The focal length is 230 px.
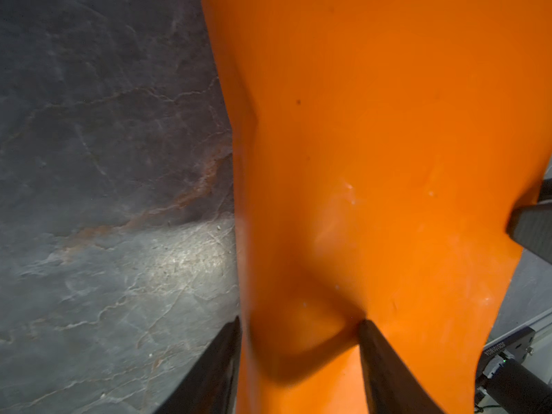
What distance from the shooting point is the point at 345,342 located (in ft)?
0.276

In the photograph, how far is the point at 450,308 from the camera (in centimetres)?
10.4

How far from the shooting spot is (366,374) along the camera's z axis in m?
0.067

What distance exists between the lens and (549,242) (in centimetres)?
9.2

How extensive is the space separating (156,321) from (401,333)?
135 mm

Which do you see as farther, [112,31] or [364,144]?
[112,31]

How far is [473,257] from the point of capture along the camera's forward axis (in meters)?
0.100

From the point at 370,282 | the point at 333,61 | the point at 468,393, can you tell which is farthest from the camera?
the point at 468,393

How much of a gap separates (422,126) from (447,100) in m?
0.011

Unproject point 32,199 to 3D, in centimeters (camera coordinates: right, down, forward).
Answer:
(-10.6, -0.3, 11.2)

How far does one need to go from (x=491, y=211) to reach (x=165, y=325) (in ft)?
0.598

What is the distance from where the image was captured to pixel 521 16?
67mm

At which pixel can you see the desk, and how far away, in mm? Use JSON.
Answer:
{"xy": [84, 179], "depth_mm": 115}

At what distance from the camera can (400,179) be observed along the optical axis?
7.3 cm

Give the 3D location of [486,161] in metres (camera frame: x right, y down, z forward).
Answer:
(0.082, -0.016, 0.084)

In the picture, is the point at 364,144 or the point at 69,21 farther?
the point at 69,21

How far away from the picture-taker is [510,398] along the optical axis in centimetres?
29.2

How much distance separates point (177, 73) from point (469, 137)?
0.406 feet
